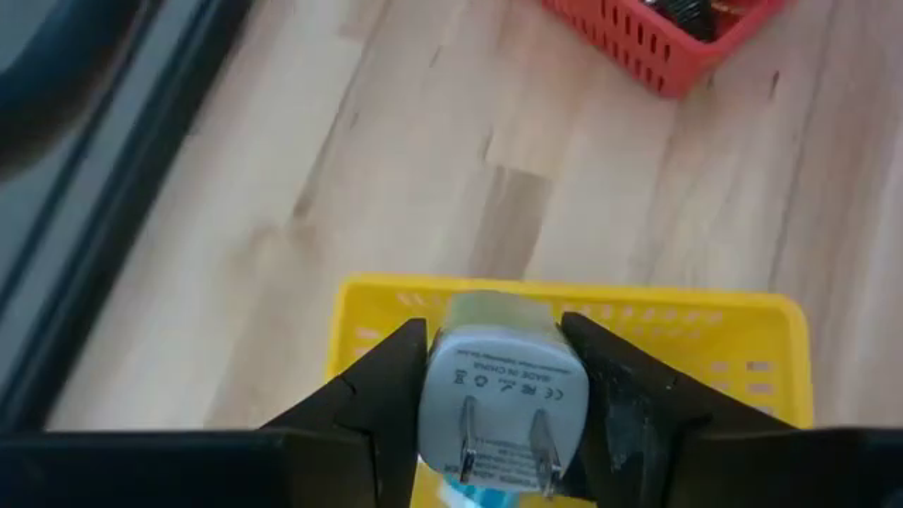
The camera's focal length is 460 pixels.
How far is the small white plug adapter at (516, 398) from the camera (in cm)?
8.3
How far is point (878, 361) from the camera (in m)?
0.174
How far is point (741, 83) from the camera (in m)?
0.213
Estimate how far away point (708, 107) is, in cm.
21.3
